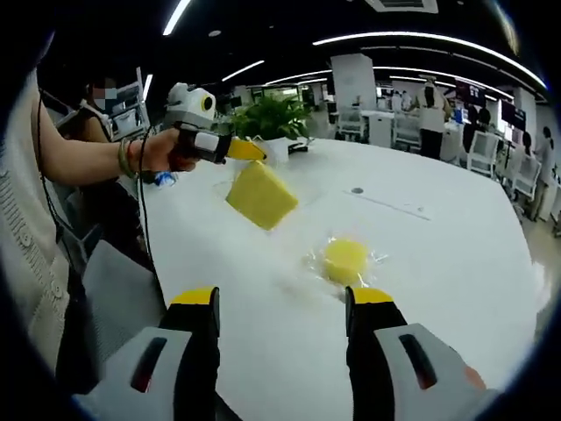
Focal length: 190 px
Which of the green plant or the yellow silicone block at column 260, row 195 could be photographed in full against the smaller backdrop?
Answer: The yellow silicone block.
If a radar at the camera scanned the scene, which of the green plant or the yellow silicone block at column 260, row 195 would give the longer echo delay?
Answer: The green plant.
Suppose the green plant and the yellow silicone block at column 260, row 195 were shifted, keeping their distances from the camera, so it looked straight through both. Which would be in front, the green plant or the yellow silicone block at column 260, row 195?
Answer: The yellow silicone block.
